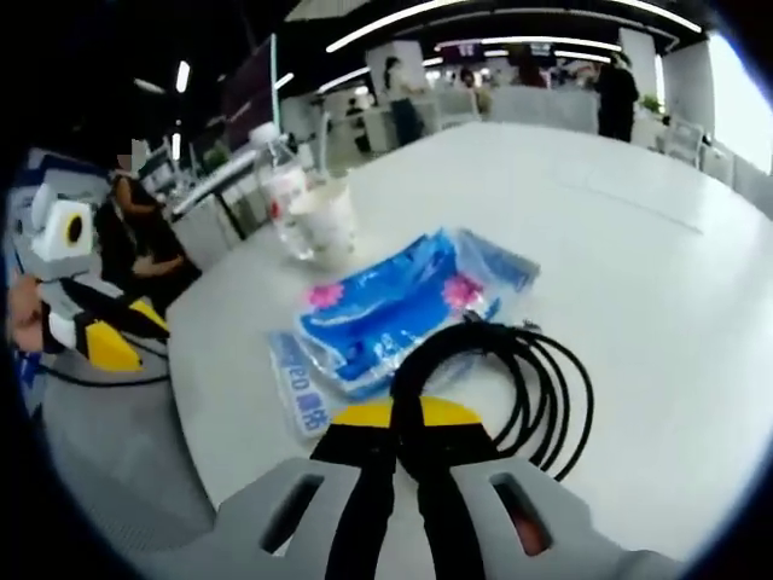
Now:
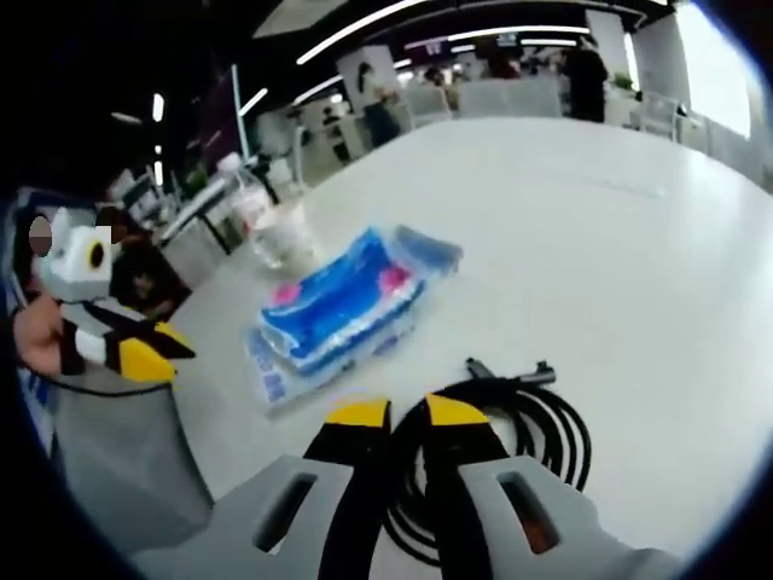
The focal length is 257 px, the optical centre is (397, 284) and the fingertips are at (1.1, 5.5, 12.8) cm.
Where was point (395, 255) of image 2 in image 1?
[466, 264]
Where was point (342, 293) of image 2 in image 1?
[402, 304]
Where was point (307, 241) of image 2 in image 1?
[349, 233]
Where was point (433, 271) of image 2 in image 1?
[504, 287]
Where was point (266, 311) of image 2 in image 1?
[306, 317]
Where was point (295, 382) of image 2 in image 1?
[339, 407]
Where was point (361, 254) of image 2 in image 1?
[431, 260]
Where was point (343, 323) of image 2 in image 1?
[405, 342]
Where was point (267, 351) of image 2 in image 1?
[304, 365]
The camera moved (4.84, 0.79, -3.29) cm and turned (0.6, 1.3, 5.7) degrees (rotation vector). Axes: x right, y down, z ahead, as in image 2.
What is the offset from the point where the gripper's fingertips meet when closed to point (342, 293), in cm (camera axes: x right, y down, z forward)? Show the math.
Same point in image 1: (402, 304)
Lens distortion: small
With the camera's turn undone = (402, 304) rotated by (-0.6, -1.3, -5.7) degrees = (398, 306)
Disparity in x = 398 - 342 = 56 px
Pixels from centre = 398 - 397 = 1 px
Depth = (focal length * move right - pixels from centre * move ahead) / disparity = (257 * 4.84 - 1 * (-3.29)) / 56 = (1243.88 - (-3.29)) / 56 = 1247.17 / 56 = 22.3 cm
Right of the camera = (x - centre x) * depth / focal length = (342 - 397) * 22.3 / 257 = -4.8 cm
Down from the camera = (y - centre y) * depth / focal length = (293 - 284) * 22.3 / 257 = 0.8 cm
From the fingertips = (right, down, depth) - fingertips = (-4.8, 0.8, 22.3) - (1.1, 5.5, 12.8) = (-5.9, -4.7, 9.5) cm
Would closing now pinch that exact spot? no
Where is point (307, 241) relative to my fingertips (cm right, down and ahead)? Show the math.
Same point in image 1: (349, 233)
Lens distortion: too large to triangulate
Depth by eye ≈ 29.3 cm
Right of the camera ≈ -10.9 cm
Down from the camera ≈ -5.2 cm
From the fingertips = (right, down, depth) - fingertips = (-10.9, -5.2, 29.3) - (1.1, 5.5, 12.8) = (-12.0, -10.7, 16.5) cm
Would closing now pinch that exact spot? no
